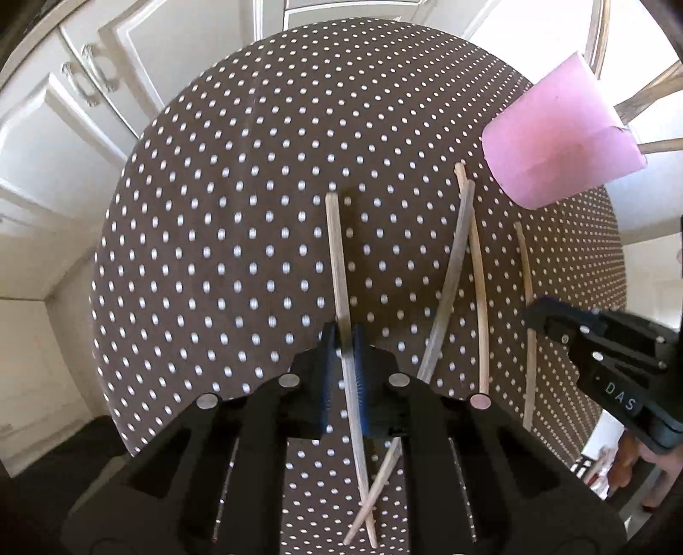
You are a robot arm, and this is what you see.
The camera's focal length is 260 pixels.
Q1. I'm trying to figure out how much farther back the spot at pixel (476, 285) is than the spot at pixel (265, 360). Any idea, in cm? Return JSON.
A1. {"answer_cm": 3}

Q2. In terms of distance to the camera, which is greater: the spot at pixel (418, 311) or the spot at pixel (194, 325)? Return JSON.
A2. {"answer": "spot at pixel (418, 311)"}

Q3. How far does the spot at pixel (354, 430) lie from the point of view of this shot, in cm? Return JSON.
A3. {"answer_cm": 12}

